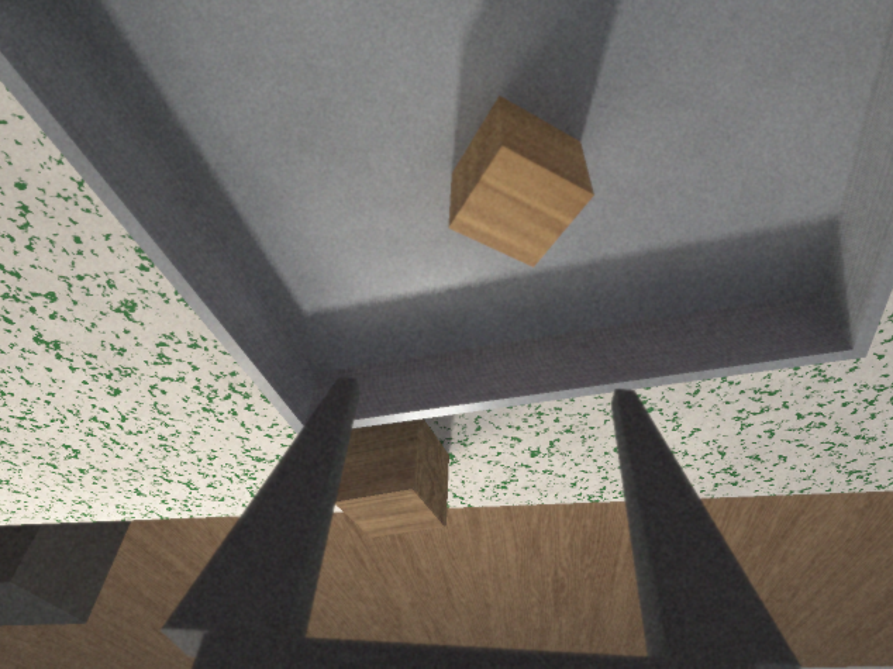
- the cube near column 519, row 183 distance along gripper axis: 5.4 cm
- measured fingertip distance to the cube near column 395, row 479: 15.1 cm
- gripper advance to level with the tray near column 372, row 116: 8.3 cm
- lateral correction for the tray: Left
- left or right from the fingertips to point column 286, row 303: Left
